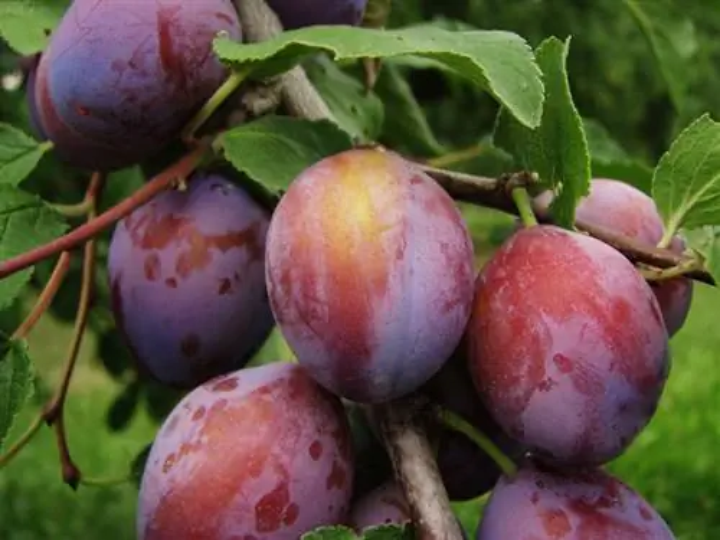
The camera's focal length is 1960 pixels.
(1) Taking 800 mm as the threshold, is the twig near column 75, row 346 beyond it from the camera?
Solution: no
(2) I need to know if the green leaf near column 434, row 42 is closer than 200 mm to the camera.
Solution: no
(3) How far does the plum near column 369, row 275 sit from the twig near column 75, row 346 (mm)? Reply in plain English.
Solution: It's about 117 mm.
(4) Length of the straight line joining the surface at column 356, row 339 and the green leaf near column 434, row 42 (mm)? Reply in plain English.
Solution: About 57 mm, straight-line.
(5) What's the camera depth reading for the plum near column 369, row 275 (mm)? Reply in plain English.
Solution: Close to 357 mm.
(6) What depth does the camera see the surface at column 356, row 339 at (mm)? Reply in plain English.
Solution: Maybe 357 mm.
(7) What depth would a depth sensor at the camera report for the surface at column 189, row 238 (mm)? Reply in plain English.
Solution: Somewhere near 412 mm.
